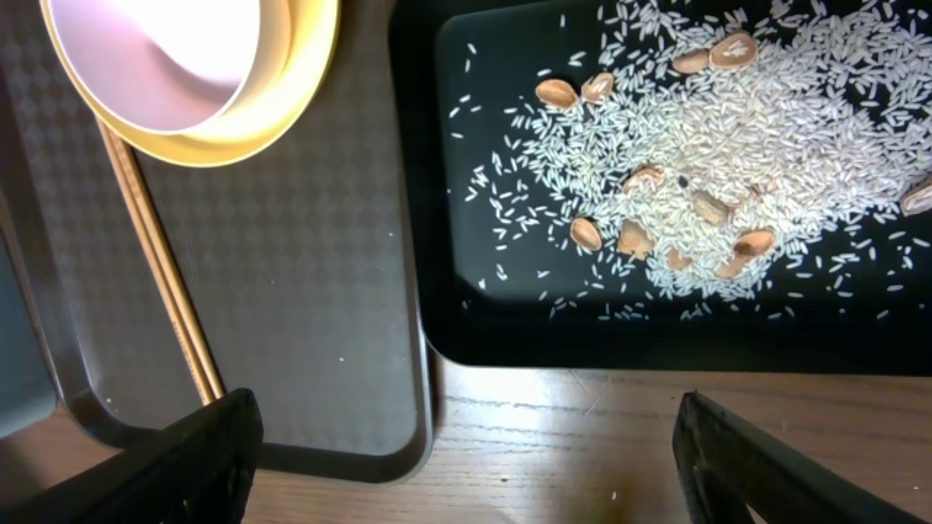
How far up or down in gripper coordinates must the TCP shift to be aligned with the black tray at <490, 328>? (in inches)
3.1 down
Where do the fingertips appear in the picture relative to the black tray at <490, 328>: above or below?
below
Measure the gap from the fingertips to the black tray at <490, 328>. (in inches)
7.0
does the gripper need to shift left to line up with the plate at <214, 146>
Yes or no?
yes
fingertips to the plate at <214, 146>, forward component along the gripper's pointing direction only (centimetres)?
20.2
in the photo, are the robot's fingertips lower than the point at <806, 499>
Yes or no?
no
